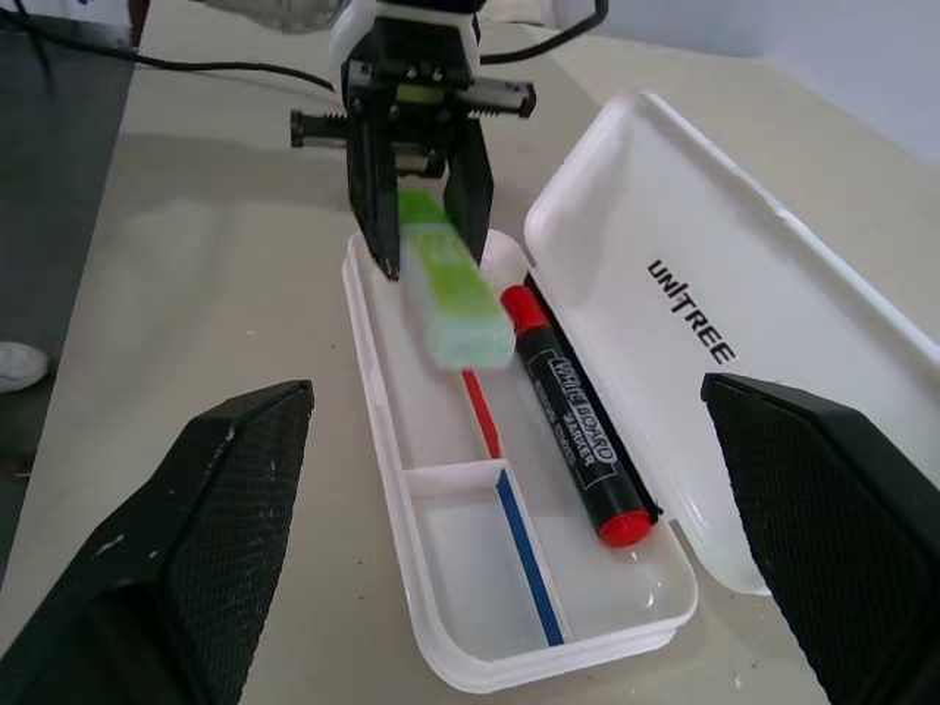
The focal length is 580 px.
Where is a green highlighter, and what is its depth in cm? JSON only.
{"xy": [448, 287], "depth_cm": 19.0}
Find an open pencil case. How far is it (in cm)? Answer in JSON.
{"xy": [439, 500], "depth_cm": 20.1}
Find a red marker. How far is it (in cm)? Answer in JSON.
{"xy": [575, 457], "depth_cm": 21.3}
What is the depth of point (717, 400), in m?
0.096
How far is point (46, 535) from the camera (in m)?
0.169
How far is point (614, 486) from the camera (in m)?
0.201
